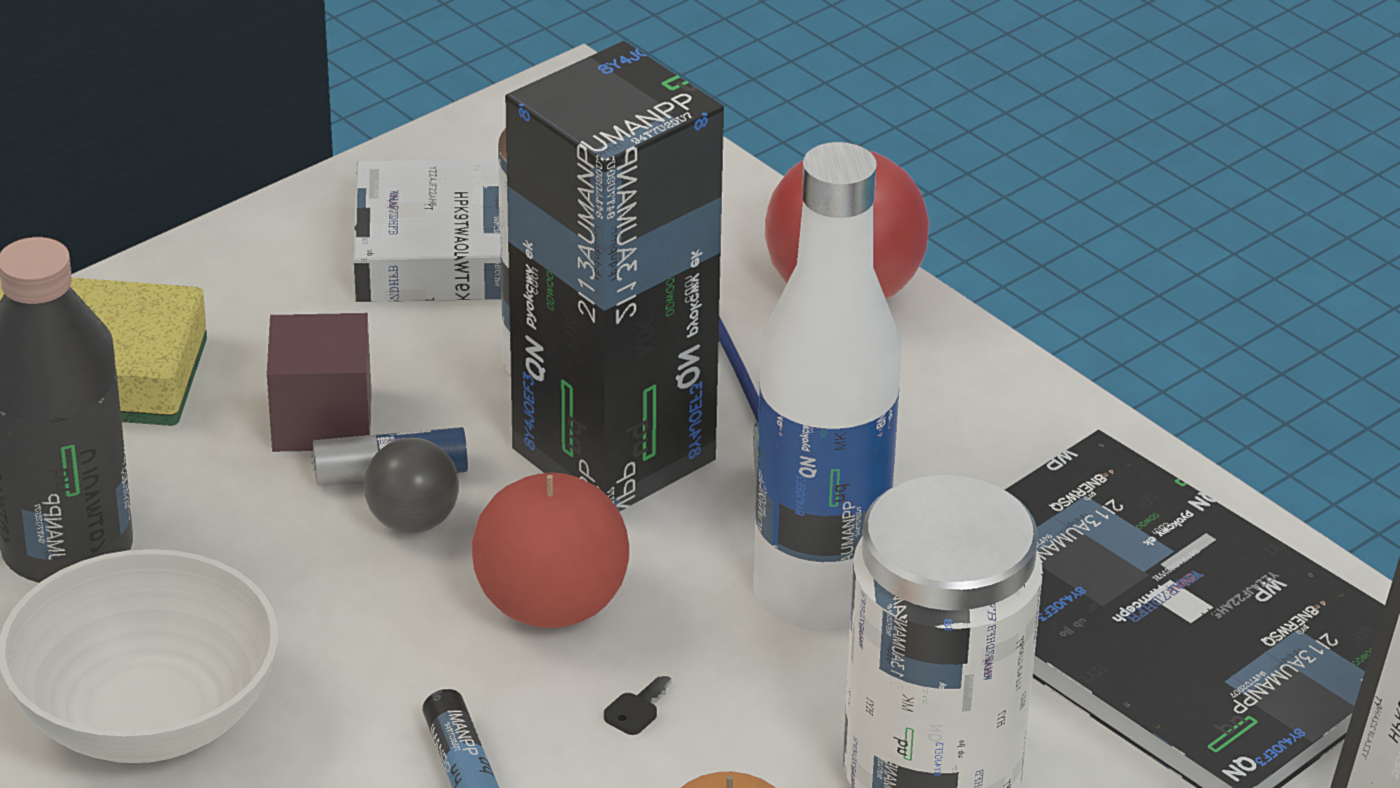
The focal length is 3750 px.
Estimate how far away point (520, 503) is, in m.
1.631
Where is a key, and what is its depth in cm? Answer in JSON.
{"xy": [636, 707], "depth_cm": 161.6}
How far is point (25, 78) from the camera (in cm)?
212.8
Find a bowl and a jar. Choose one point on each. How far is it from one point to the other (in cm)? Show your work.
Bowl: at (139, 653), depth ~ 163.6 cm
Jar: at (942, 637), depth ~ 149.4 cm
Gap in the image plane ~ 34.1 cm
Depth gap = 163.6 - 149.4 = 14.2 cm
Total distance = sqrt(gap in the image plane**2 + depth gap**2) = sqrt(34.1**2 + 14.2**2) = 36.9 cm
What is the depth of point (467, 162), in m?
1.895
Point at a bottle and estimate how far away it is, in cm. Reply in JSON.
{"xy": [57, 420], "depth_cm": 162.1}
